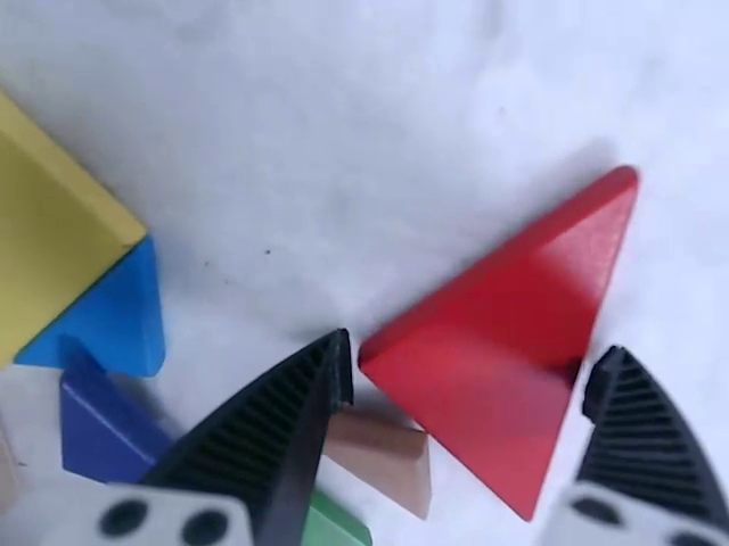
Tell me the distance from the viewpoint to the surface at (420, 419). (in cm)
Answer:
Around 12.5 cm
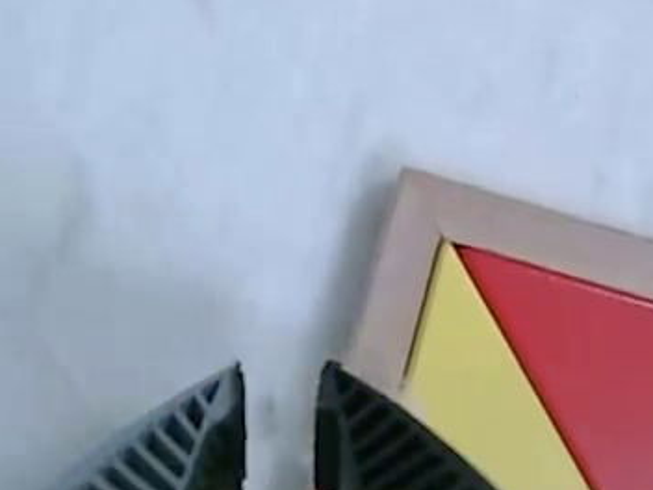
Tell me the distance from the viewpoint to the surface at (75, 41). (in cm)
Answer:
Around 14.6 cm
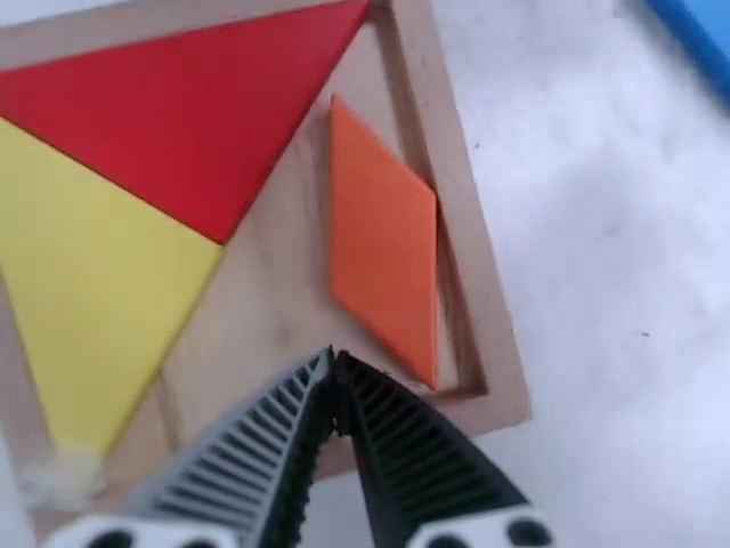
Tell me the distance from the viewpoint to the surface at (403, 119). (in cm)
Answer:
Around 13.0 cm
